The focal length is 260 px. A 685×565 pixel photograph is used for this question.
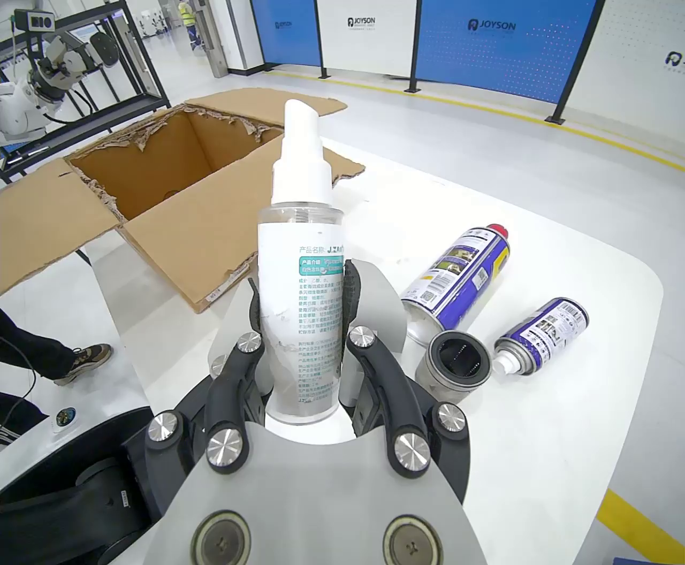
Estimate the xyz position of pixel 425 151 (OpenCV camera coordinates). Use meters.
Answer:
(0.775, -0.958, 1.875)

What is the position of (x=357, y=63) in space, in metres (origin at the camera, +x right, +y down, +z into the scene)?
(0.431, -2.604, 2.966)

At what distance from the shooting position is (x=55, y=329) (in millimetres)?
1292

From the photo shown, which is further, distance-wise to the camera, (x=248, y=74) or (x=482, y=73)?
(x=248, y=74)

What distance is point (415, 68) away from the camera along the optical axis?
2.54 meters

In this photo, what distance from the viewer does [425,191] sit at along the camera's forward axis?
48.5cm

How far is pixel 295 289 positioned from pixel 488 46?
3103mm

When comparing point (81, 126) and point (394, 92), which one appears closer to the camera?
point (81, 126)

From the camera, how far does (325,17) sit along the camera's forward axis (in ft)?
9.35

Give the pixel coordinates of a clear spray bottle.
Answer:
(302, 300)

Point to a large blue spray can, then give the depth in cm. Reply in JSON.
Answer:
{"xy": [460, 276], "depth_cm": 27.7}

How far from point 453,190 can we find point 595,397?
37.6 cm

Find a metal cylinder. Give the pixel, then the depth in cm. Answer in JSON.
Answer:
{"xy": [460, 366], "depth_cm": 24.1}

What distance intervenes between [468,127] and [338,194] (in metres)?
2.24

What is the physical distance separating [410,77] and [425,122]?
88.8 centimetres

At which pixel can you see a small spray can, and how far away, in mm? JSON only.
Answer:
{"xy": [543, 334], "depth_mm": 246}

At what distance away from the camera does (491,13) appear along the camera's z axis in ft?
5.98

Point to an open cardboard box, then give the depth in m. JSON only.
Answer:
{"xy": [160, 177], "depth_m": 0.503}

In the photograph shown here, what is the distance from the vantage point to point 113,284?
43.2cm

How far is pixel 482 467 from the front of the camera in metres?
0.22

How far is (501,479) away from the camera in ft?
0.71

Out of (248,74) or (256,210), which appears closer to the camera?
(256,210)
